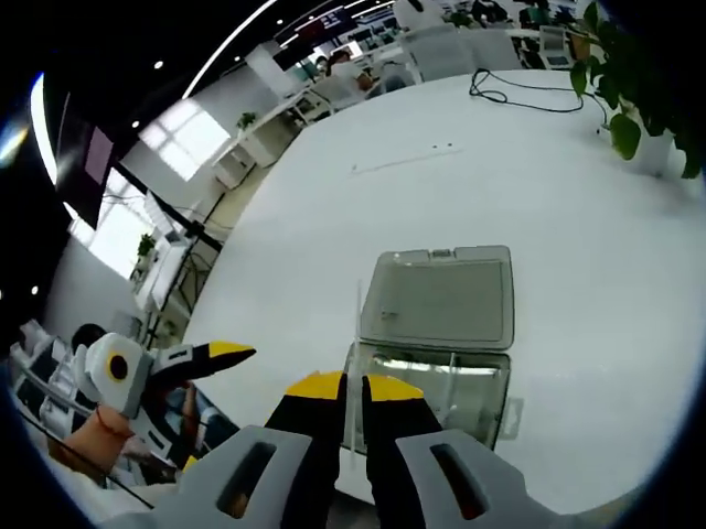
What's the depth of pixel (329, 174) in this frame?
about 56.9 cm
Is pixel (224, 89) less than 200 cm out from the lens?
nope
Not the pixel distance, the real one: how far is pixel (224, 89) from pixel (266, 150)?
about 304.4 cm
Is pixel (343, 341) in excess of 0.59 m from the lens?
nope
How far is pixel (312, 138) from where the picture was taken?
about 85.0 cm
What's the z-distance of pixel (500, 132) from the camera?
about 34.5 cm
